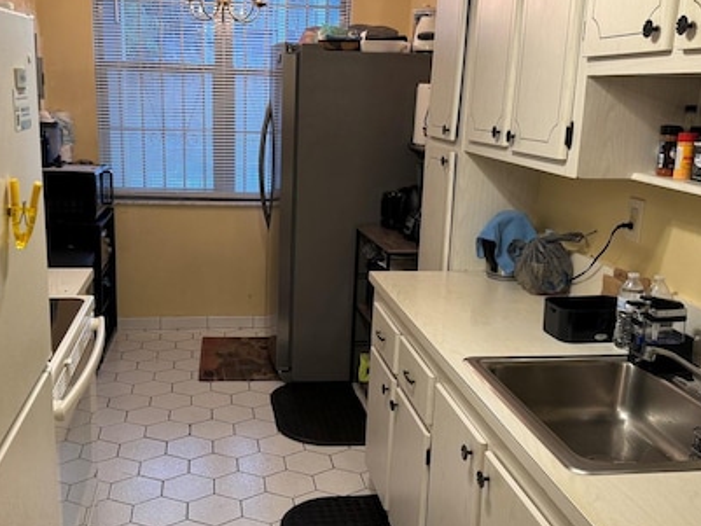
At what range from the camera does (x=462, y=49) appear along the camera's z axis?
2762 mm

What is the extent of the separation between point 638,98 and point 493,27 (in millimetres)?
705

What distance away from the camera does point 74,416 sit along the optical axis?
5.99ft

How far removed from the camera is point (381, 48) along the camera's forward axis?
3.73 meters

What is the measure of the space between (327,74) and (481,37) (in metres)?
1.19

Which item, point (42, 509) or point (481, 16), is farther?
point (481, 16)

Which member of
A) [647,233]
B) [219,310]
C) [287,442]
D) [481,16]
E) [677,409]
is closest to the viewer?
[677,409]

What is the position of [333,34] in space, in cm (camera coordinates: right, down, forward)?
(-9, -115, 376)

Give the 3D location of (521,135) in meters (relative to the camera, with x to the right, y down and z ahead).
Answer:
(0.52, -0.39, 2.30)

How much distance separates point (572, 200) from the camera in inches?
104

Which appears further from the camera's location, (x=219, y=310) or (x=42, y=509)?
(x=219, y=310)

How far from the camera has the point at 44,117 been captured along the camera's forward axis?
3.99 meters

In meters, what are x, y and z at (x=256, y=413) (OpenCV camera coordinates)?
(-0.47, 0.75, 3.61)

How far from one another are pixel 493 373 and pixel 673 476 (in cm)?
58

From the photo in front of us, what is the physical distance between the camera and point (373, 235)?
3.64m

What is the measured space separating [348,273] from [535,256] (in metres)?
1.49

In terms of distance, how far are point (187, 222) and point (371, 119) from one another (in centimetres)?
156

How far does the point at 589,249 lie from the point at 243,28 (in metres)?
2.87

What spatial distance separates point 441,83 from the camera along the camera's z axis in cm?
296

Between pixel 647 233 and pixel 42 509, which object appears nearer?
pixel 42 509

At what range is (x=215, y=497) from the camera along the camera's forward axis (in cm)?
283

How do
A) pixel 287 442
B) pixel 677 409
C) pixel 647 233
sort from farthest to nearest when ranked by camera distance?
pixel 287 442
pixel 647 233
pixel 677 409

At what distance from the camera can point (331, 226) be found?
382cm
